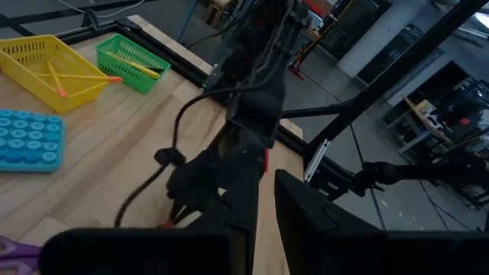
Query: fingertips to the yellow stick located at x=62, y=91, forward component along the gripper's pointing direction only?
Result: 311 millimeters
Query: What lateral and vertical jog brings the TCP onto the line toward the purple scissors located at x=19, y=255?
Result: 282 millimeters to the left, then 176 millimeters down
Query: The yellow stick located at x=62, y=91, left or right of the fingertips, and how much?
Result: 315 millimeters to the left
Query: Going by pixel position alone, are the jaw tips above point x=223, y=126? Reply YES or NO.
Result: NO
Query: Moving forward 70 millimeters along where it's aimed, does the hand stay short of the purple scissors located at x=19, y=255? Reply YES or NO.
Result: YES
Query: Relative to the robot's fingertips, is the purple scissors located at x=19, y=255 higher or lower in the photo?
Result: lower
